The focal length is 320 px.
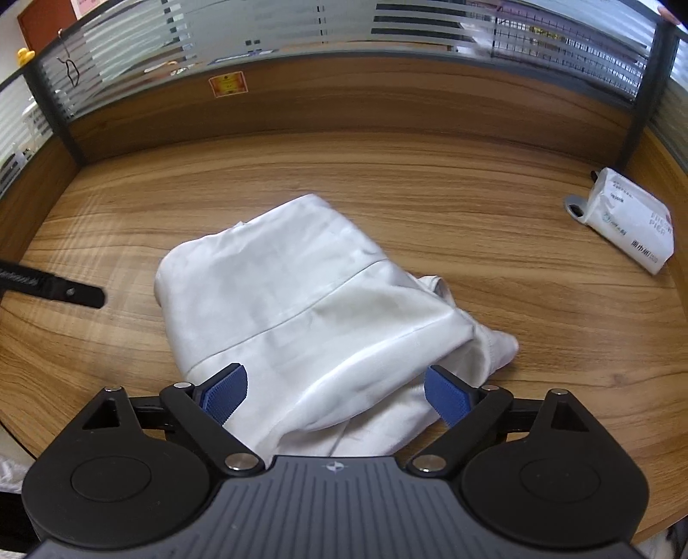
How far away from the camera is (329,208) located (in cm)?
34.2

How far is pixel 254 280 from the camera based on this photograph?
292 millimetres

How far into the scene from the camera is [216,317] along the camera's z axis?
271 mm

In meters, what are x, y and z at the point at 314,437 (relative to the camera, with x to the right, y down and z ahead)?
(-0.016, 0.106, 0.211)

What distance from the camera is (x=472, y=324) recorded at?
0.729 ft

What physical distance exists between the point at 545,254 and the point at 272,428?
352 mm

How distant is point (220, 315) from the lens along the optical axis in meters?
0.271

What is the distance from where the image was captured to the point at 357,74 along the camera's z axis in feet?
1.322

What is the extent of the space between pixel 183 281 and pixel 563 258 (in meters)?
0.435

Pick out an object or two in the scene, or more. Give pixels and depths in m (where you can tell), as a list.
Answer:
- white tissue pack (628, 224)
- wooden desk (430, 207): 0.375 m
- white garment (310, 310): 0.273 m

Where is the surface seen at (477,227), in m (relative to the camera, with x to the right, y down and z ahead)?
(0.168, -0.073, 0.352)

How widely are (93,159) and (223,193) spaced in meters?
0.486

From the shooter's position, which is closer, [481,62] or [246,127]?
[481,62]

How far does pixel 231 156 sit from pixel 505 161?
1.434ft

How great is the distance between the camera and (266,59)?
1.287 feet

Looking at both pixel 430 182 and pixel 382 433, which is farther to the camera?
pixel 430 182

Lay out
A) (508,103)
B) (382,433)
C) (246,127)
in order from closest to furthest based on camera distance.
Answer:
(382,433) < (508,103) < (246,127)

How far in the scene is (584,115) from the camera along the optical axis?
35.0cm
